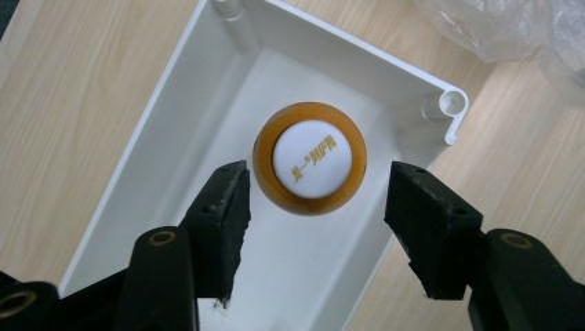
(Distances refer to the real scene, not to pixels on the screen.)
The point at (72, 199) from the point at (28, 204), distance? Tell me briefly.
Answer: Close to 0.046 metres.
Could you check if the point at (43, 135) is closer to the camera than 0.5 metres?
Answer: yep
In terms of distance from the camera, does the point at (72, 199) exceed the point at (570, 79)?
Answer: yep
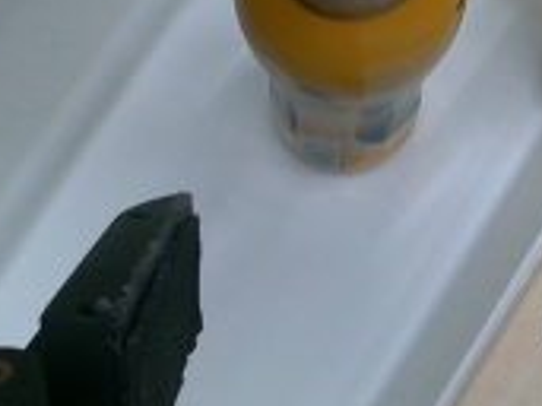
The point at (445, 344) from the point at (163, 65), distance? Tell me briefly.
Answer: Close to 0.169 metres.
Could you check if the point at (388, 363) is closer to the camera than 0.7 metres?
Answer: yep
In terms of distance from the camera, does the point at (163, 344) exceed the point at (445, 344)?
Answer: nope
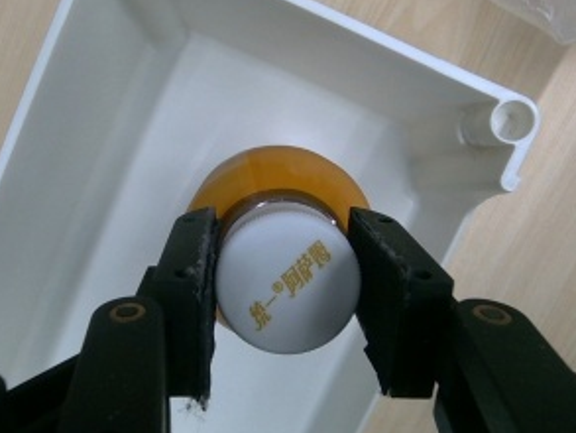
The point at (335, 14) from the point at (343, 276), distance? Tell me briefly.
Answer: Close to 0.119 metres.
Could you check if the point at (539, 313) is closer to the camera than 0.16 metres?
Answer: nope
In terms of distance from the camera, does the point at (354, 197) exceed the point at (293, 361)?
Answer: nope
